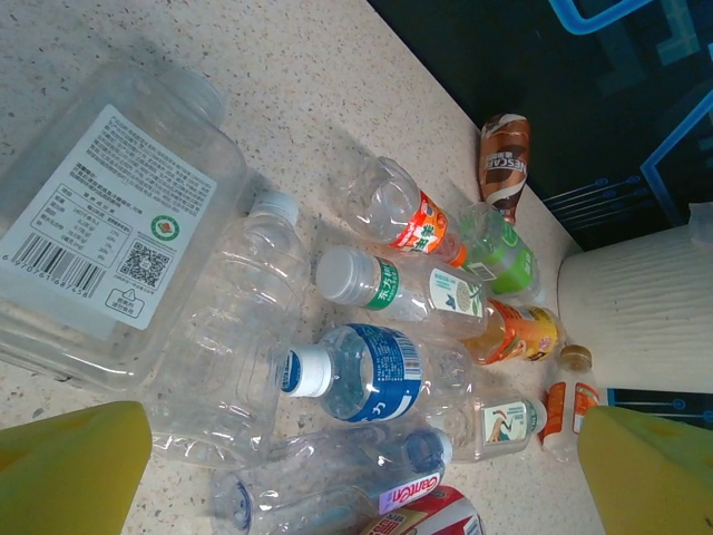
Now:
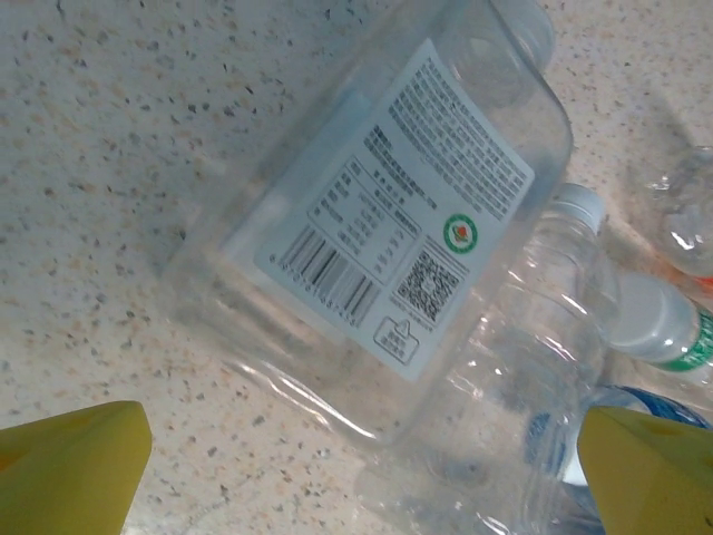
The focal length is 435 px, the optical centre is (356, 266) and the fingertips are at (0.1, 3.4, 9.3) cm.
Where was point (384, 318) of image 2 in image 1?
[112, 289]
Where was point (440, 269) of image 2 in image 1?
[153, 252]
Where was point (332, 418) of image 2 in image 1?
[81, 366]
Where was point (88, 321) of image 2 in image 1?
out of view
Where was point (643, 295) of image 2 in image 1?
[339, 259]
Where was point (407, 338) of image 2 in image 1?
[134, 300]
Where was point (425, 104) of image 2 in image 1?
[117, 146]
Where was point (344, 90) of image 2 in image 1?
[47, 142]
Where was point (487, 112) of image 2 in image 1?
[171, 147]
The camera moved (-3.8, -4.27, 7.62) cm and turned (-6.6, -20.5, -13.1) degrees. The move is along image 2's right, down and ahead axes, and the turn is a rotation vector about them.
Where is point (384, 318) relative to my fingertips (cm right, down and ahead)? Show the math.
In image 1: (112, 289)
Lens distortion: small
Without the rotation = (112, 289) rotated by (6.6, 20.5, 13.1) degrees = (293, 206)
Disparity in y = 206 - 318 = -112 px
Pixels from centre = 206 - 266 = -60 px
Depth = (focal length · move down - pixels from centre · move ahead) / disparity = (435 · (-4.27) - (-60) · 7.62) / (-112) = (-1857.45 - (-457.2)) / (-112) = -1400.25 / (-112) = 12.5 cm
Right of the camera = (x - centre x) · depth / focal length = (384 - 356) · 12.5 / 435 = 0.8 cm
Down from the camera = (y - centre y) · depth / focal length = (318 - 266) · 12.5 / 435 = 1.5 cm
From the fingertips = (right, down, depth) - fingertips = (0.8, 1.5, 12.5) - (0.1, 3.4, 9.3) = (0.7, -1.9, 3.2) cm
If I closed now, would that point be between the fingertips? no
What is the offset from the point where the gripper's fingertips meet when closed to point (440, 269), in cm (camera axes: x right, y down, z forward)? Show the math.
In image 1: (153, 252)
Lens distortion: small
Without the rotation = (153, 252) rotated by (6.6, 20.5, 13.1) degrees = (332, 179)
Disparity in x = 332 - 440 = -108 px
Pixels from centre = 332 - 356 = -24 px
Depth = (focal length · move right - pixels from centre · move ahead) / disparity = (435 · (-3.8) - (-24) · 7.62) / (-108) = (-1653 - (-182.88)) / (-108) = -1470.12 / (-108) = 13.6 cm
Right of the camera = (x - centre x) · depth / focal length = (440 - 356) · 13.6 / 435 = 2.6 cm
Down from the camera = (y - centre y) · depth / focal length = (269 - 266) · 13.6 / 435 = 0.1 cm
From the fingertips = (right, down, depth) - fingertips = (2.6, 0.1, 13.6) - (0.1, 3.4, 9.3) = (2.5, -3.3, 4.3) cm
If I closed now, would that point be between the fingertips? no
